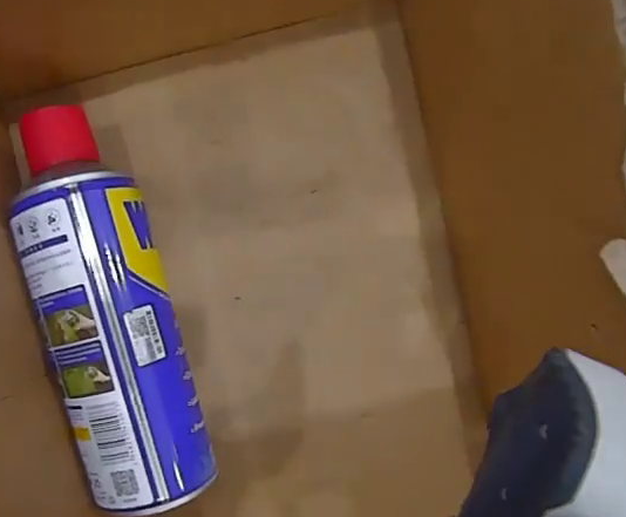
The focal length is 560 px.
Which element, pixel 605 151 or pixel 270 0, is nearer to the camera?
pixel 605 151

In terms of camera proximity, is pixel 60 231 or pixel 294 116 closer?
pixel 60 231

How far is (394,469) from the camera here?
1.037ft

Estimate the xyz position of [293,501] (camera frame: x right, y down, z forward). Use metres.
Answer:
(-0.012, 0.139, 0.308)

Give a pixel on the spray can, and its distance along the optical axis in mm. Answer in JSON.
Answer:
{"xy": [113, 334], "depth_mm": 235}

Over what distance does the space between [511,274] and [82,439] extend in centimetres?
21.0

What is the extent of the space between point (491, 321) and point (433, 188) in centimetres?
7.9

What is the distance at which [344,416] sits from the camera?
1.027ft

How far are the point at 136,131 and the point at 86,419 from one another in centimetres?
15.3

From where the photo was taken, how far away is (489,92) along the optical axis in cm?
25.1

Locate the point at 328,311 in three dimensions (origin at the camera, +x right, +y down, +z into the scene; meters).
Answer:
(0.006, 0.030, 0.313)

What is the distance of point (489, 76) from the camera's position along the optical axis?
0.812ft

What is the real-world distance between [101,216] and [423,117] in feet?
0.581

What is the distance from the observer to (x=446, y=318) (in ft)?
1.057

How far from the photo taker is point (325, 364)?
12.29 inches

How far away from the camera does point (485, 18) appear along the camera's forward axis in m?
0.240

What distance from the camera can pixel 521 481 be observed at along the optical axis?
0.087 metres

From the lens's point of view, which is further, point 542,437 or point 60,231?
point 60,231
